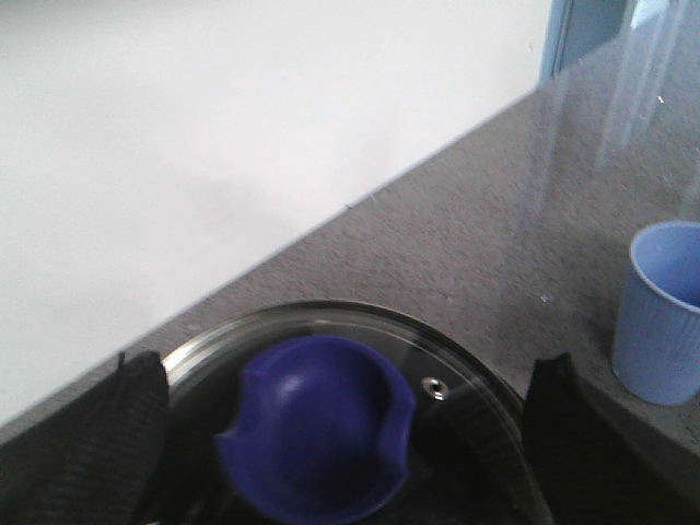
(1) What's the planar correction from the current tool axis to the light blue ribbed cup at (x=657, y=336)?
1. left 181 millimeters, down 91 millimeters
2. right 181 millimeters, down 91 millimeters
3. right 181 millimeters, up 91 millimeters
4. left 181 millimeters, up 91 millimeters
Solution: 2
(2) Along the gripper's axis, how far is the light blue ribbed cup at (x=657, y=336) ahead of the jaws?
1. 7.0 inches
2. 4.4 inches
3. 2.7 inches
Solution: 1
